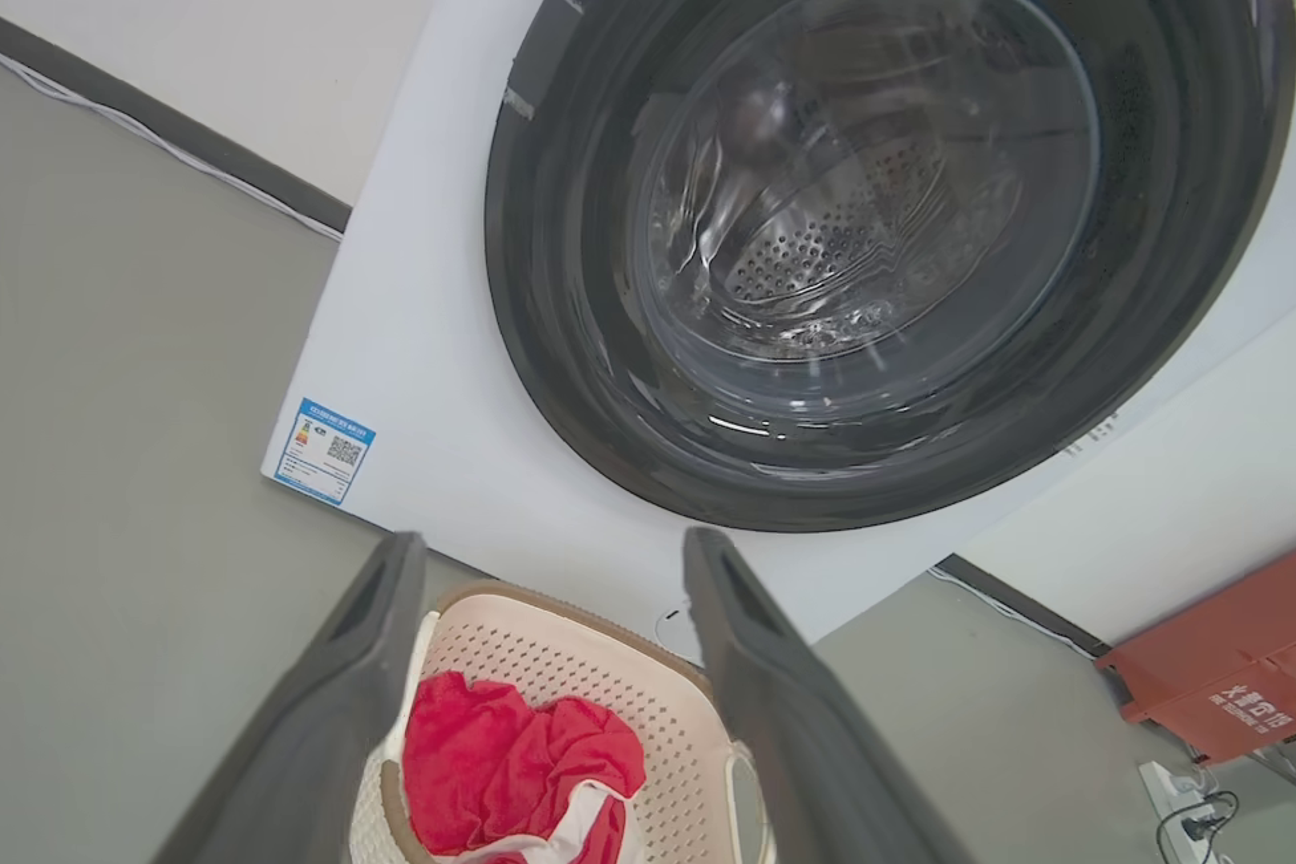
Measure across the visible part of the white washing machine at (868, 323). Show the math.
Actual span ≈ 74.0 cm
Endpoints: (312, 323), (1270, 323)
Apparent span = 1270 − 312 = 958 px
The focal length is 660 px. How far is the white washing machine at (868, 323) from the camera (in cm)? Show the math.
Distance = focal length × actual span / apparent span = 660 × 74.0 / 958 = 51.0 cm
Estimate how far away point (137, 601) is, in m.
0.534
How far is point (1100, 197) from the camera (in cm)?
41.7
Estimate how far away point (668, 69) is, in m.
0.385
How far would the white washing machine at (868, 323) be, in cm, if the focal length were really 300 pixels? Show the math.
Distance = focal length × actual span / apparent span = 300 × 74.0 / 958 = 23.2 cm
